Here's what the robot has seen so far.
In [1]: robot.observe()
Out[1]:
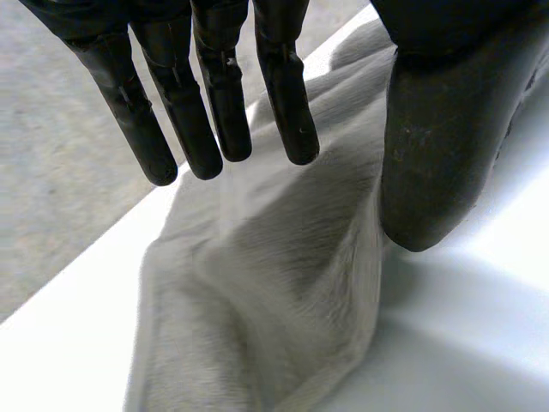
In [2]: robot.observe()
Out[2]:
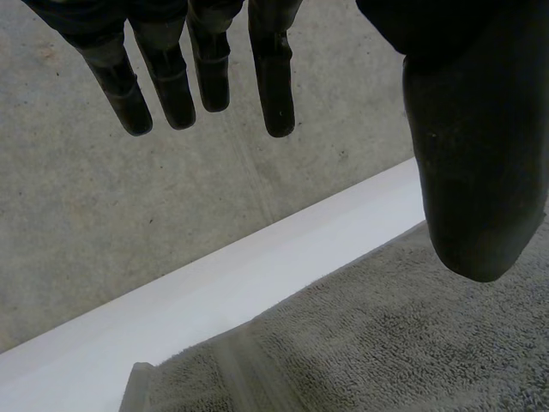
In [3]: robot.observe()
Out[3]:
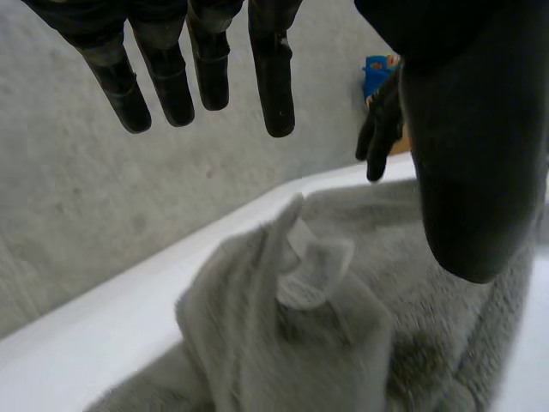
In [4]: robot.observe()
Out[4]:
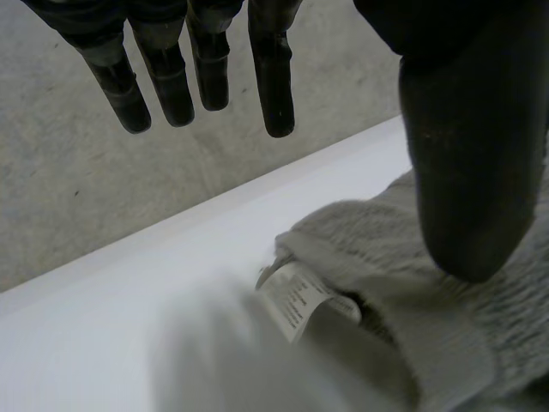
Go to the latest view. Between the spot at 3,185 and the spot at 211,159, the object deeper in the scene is the spot at 211,159.
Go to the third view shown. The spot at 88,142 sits 60.8 centimeters from the camera.
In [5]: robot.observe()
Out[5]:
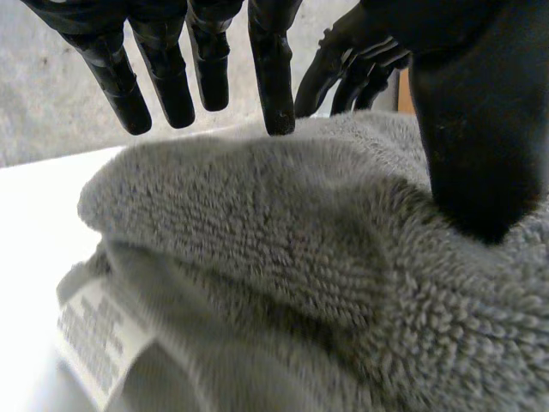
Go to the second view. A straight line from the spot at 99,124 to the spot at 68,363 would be 36.2 centimeters long.
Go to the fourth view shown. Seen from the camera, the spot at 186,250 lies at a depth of 42.8 centimeters.
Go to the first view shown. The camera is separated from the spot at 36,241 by 50.9 centimeters.
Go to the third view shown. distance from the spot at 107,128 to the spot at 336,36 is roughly 88.3 centimeters
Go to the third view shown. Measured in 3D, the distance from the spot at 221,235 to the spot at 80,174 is 27.2 centimeters.
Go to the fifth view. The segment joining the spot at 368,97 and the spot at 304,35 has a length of 72.1 centimeters.
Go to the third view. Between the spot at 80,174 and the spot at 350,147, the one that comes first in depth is the spot at 80,174.
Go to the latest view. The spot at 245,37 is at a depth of 76.7 centimeters.
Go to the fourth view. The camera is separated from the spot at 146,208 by 59.6 centimeters.
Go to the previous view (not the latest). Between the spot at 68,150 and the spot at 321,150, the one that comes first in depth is the spot at 68,150.
